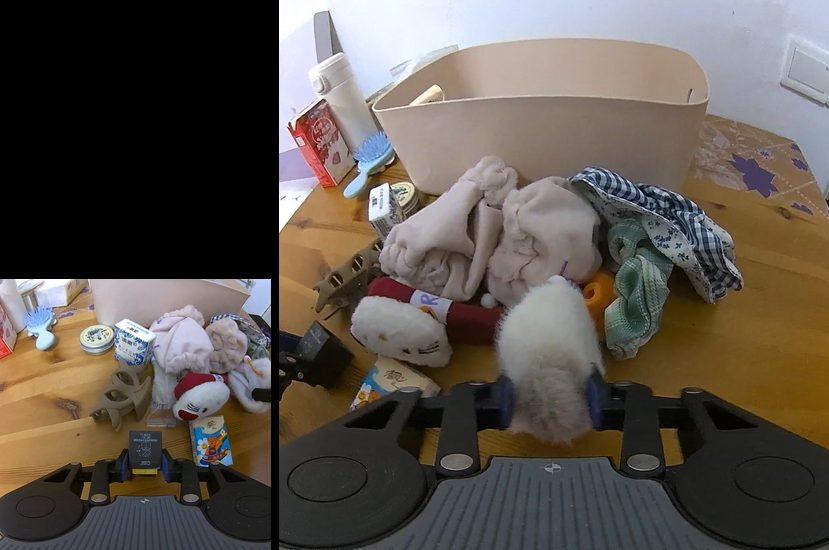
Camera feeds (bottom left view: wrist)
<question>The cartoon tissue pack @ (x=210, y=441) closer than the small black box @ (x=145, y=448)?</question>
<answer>no</answer>
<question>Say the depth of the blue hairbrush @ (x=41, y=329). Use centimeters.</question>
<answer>20.9 centimeters</answer>
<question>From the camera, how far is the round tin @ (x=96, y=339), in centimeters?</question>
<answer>20.1 centimeters</answer>
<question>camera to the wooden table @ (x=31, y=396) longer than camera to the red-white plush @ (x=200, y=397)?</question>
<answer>yes</answer>
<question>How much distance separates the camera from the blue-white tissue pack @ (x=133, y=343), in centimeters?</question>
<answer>16.1 centimeters</answer>
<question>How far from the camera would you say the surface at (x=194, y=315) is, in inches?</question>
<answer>6.7 inches</answer>
